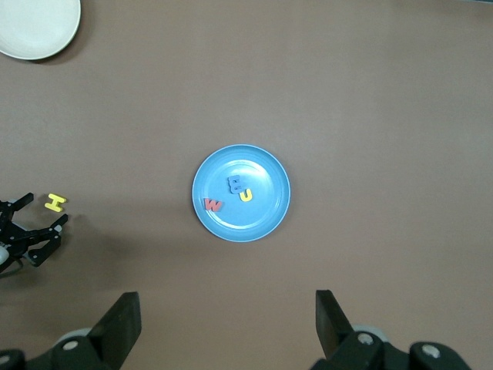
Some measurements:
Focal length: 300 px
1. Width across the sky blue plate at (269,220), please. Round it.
20 cm.
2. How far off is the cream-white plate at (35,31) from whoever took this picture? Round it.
57 cm.
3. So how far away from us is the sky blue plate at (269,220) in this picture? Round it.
62 cm.
